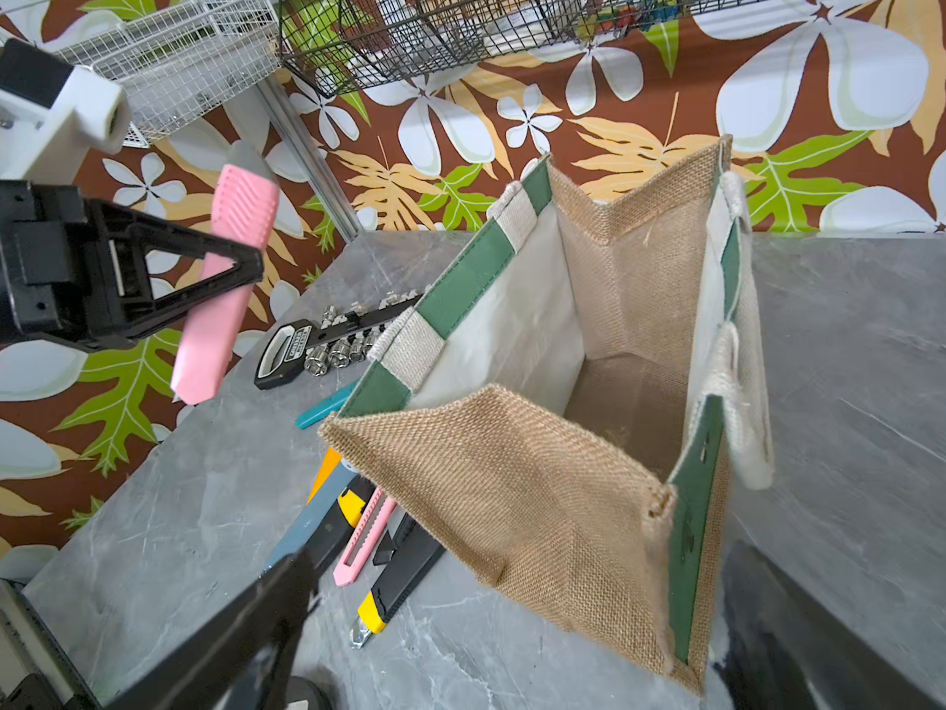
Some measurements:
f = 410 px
How far would my fingertips travel in a straight line to get to the bag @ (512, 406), in centimeters? Round it.
10 cm

